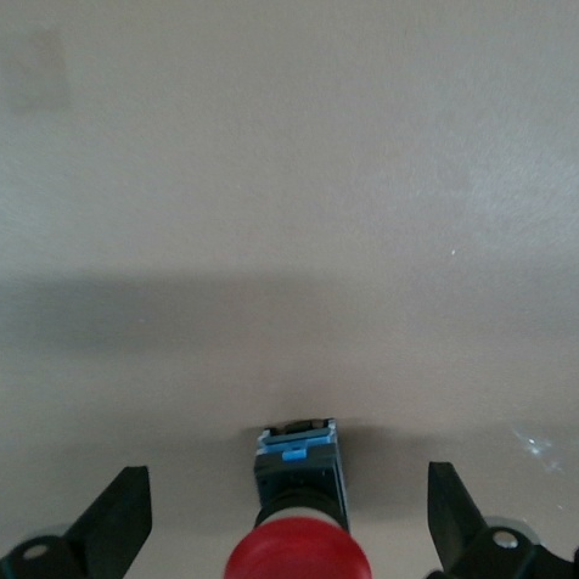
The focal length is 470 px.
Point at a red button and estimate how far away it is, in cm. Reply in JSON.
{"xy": [291, 550], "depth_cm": 11.6}
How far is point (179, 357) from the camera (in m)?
0.188
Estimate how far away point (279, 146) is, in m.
0.179
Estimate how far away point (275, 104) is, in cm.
17.8
